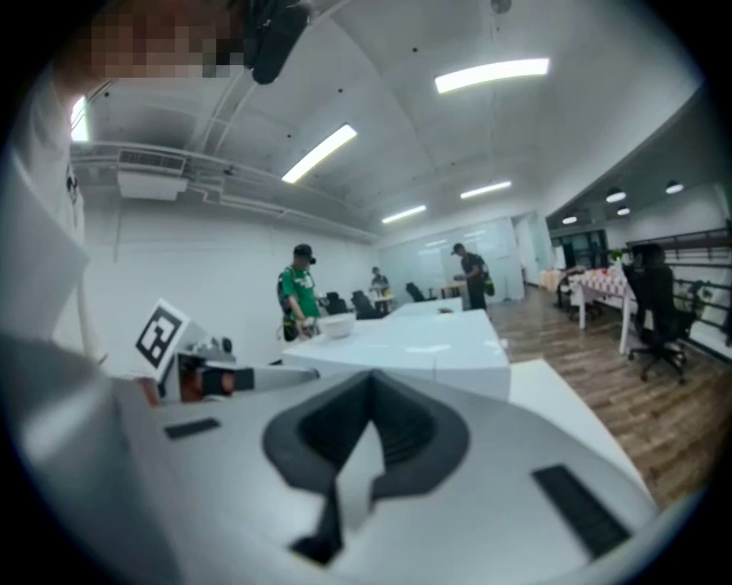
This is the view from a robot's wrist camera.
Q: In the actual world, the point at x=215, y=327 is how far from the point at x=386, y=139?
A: About 4.37 m
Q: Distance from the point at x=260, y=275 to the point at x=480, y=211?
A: About 5.72 m
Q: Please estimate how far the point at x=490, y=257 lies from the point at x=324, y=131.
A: About 4.84 m
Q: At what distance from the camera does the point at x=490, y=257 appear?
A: About 4.20 m
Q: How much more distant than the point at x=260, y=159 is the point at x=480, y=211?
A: About 1.92 m
